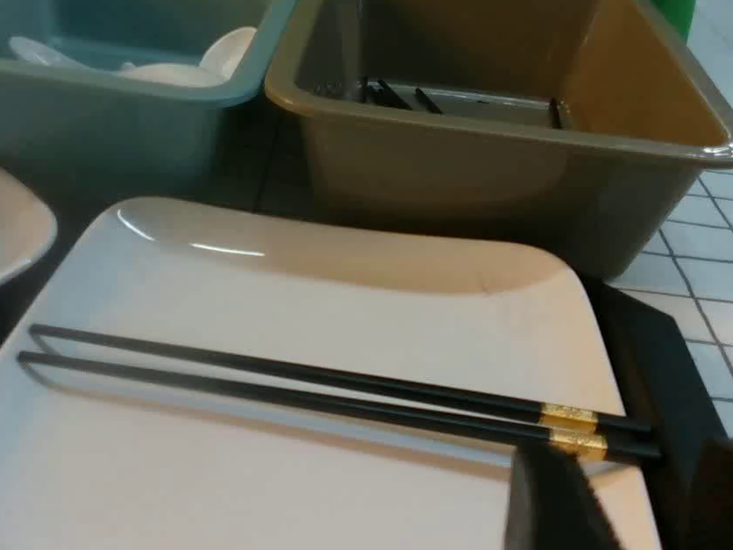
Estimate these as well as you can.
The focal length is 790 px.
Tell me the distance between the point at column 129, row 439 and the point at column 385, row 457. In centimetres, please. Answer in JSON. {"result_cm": 9.7}
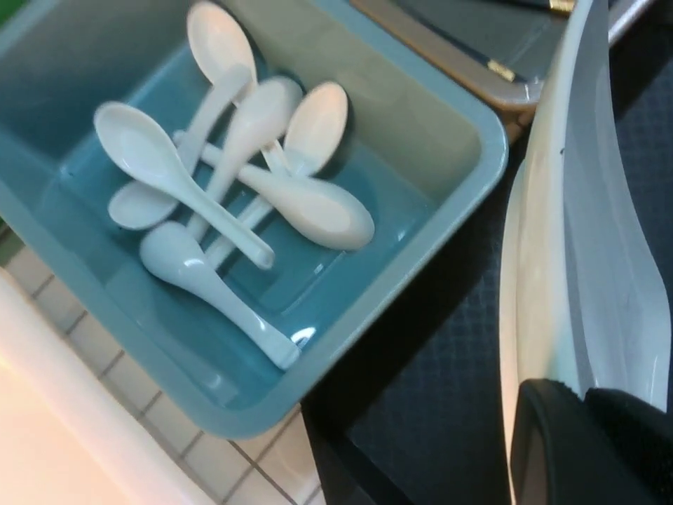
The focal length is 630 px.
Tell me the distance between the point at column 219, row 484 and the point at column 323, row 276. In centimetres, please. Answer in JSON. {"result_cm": 14.7}
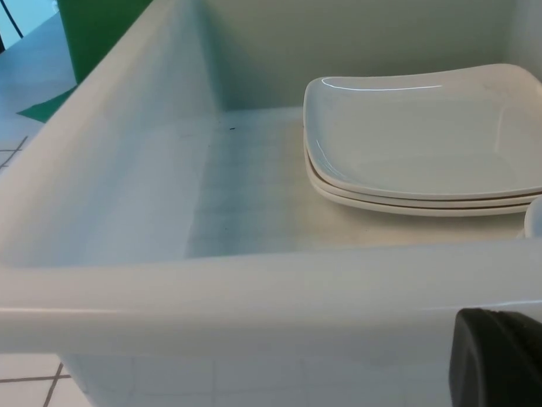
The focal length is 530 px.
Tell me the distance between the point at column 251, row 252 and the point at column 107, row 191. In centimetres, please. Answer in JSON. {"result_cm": 13.6}
